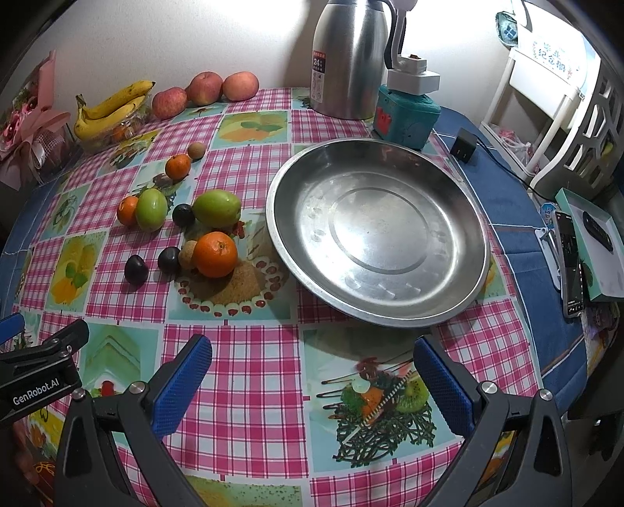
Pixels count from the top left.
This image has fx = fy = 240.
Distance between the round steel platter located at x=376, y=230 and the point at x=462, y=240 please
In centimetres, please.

10.3 cm

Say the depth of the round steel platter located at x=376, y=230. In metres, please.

0.241 m

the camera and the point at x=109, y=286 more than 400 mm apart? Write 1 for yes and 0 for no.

0

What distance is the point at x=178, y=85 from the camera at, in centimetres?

36.1 cm

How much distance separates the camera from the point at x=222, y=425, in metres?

0.141 m

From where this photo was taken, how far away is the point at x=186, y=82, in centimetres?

36.1 cm

